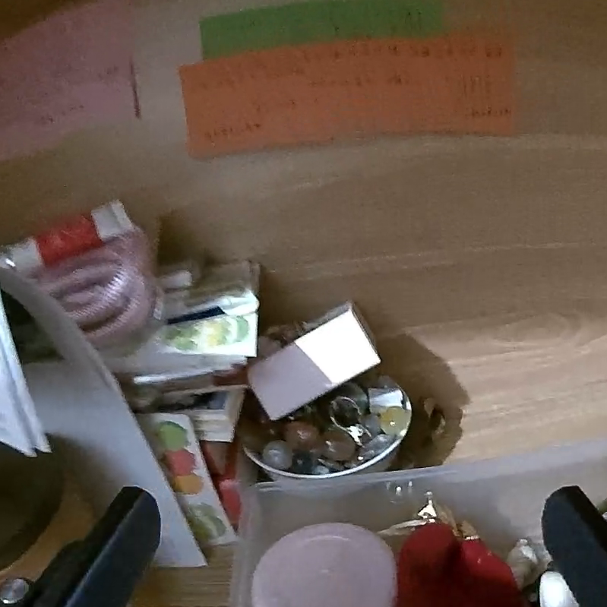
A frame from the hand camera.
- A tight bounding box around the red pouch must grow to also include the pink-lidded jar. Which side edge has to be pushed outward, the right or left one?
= left
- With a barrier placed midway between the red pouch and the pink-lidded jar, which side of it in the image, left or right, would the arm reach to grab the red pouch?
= right
